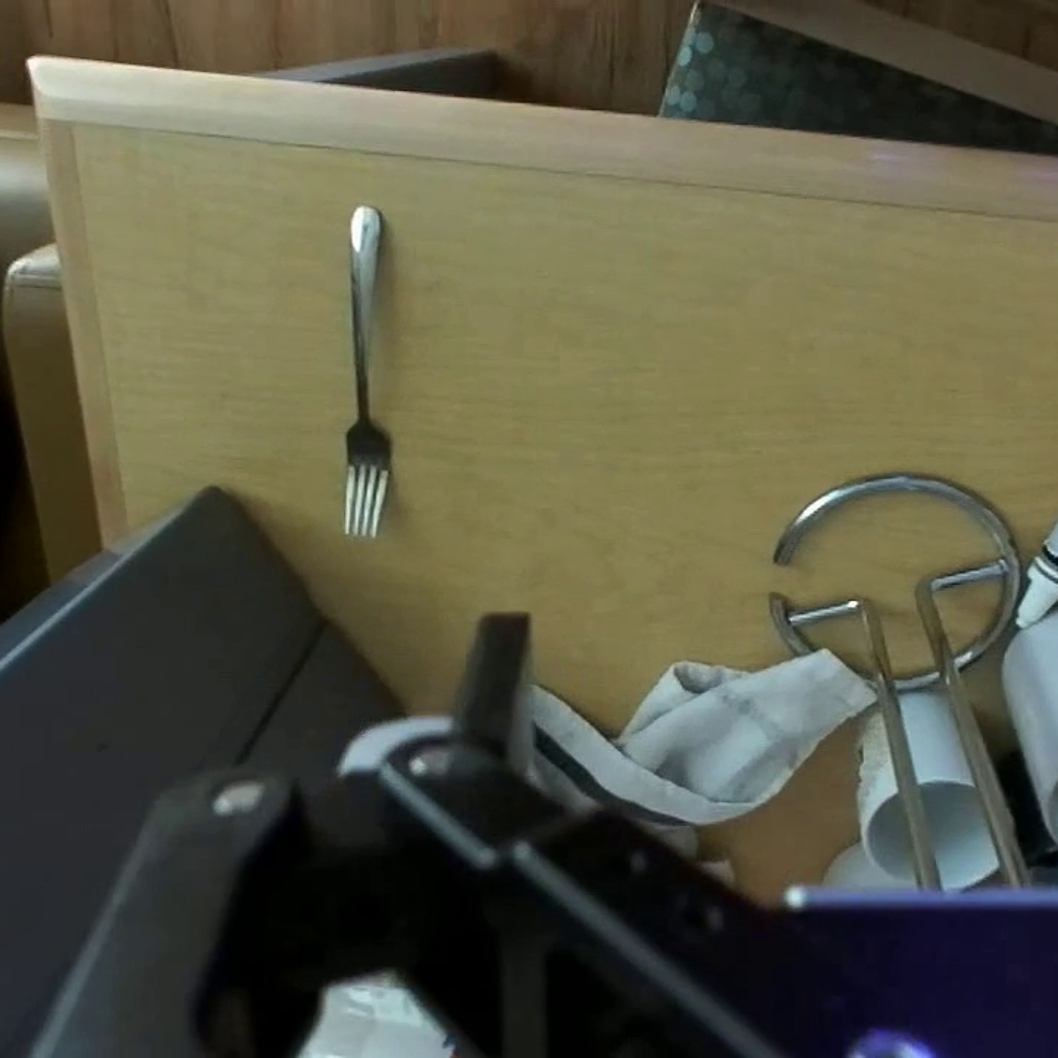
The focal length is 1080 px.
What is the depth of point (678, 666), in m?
0.643
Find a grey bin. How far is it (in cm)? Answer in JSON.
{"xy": [65, 766], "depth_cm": 44.9}
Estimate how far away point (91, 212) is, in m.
0.542
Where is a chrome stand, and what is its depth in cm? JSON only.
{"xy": [954, 678], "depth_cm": 60.5}
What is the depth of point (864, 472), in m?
0.574
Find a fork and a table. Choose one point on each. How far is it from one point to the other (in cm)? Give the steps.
Fork: at (363, 340), depth ≈ 55.9 cm
Table: at (620, 324), depth ≈ 54.7 cm
Gap in the image plane ≈ 13.3 cm
Depth gap = 55.9 - 54.7 = 1.2 cm
Distance = √(gap in the image plane² + depth gap²) = √(13.3² + 1.2²) = 13.4 cm
